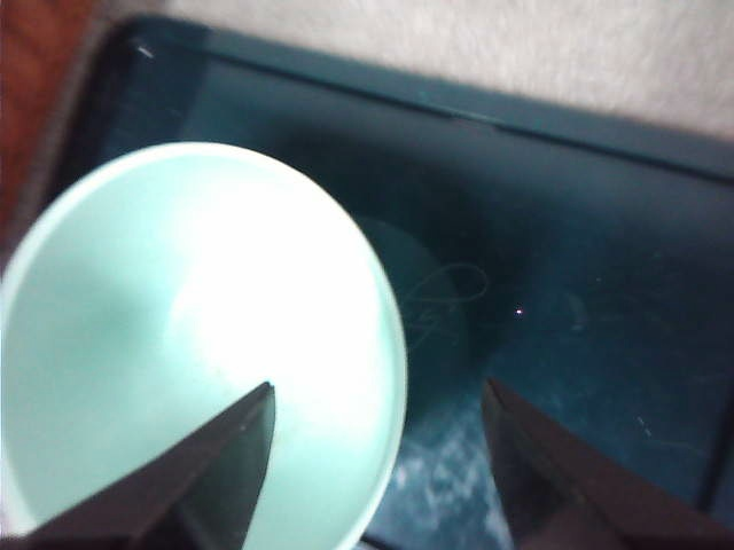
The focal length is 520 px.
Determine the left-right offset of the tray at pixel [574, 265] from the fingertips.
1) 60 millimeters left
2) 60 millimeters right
2)
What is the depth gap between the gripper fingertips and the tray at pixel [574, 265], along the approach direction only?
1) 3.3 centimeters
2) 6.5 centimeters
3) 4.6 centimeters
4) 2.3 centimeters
3)
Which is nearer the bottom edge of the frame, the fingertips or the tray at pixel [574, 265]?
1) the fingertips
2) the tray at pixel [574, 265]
1)
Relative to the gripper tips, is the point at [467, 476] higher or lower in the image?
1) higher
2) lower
2)
